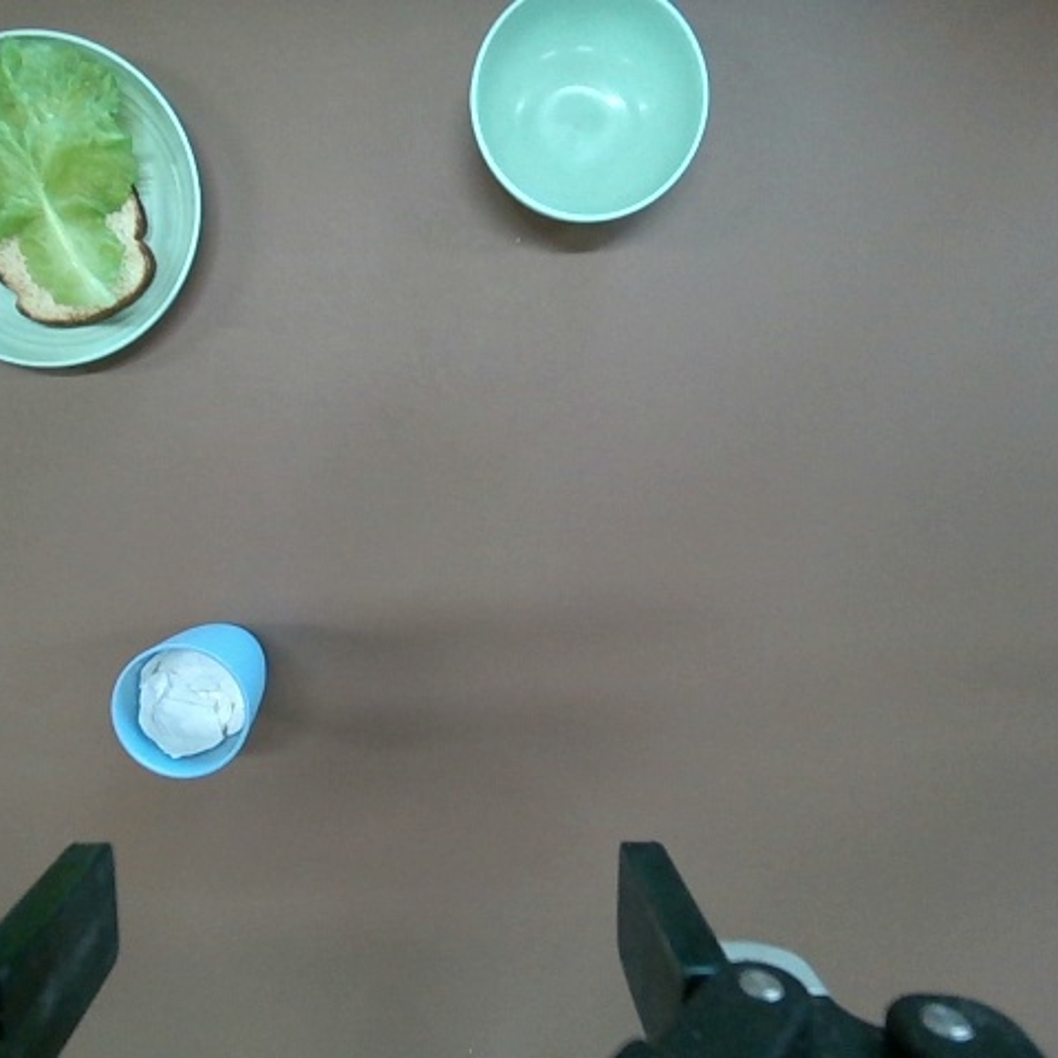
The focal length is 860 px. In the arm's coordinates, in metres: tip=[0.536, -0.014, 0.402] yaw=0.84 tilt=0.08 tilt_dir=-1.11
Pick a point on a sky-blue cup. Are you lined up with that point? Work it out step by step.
Sky-blue cup: at (228, 644)
Spot straight below the gripper: (426, 533)
Gap right in the image ≈ -0.119 m
Gap up in the image ≈ -0.056 m
Image right, in the arm's axes = (cos(yaw), sin(yaw)) = (cos(0.84), sin(0.84)) = (0.667, 0.745)
Image up, in the arm's axes = (-sin(yaw), cos(yaw)) = (-0.745, 0.667)
Move = gap right · image right + gap up · image up = -0.119 · (0.667, 0.745) + (-0.056) · (-0.745, 0.667) = (-0.038, -0.126) m
Goal = tip + move = (0.536, -0.014) + (-0.038, -0.126) = (0.498, -0.140) m
Length of the move = √((-0.038)² + (-0.126)²) = 0.132 m
Lined up (within 0.02 m)? 0.132 ≥ 0.02, so no
